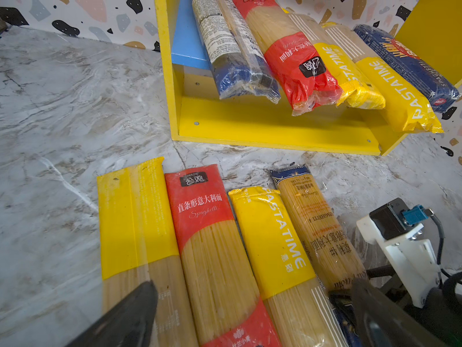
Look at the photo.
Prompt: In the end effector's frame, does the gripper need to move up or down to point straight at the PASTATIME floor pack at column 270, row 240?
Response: Down.

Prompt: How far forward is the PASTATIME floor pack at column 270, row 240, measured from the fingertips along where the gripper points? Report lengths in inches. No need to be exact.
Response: Around 6 in.

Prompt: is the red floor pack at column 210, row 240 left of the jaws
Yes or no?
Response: Yes.

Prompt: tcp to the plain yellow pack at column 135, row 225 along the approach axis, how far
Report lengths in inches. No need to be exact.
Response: Around 5 in.

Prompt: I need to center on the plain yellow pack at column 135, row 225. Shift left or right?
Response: Left.

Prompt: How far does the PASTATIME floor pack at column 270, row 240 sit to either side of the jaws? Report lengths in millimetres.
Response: 23 mm to the right.

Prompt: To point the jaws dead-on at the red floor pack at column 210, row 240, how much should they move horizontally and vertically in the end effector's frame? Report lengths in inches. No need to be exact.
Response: 2 in to the left, 3 in down.

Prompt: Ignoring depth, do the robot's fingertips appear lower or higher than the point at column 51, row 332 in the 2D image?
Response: Higher.

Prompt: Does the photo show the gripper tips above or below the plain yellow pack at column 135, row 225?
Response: Below.

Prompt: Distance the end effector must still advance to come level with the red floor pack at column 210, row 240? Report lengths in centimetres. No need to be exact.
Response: Around 13 cm.

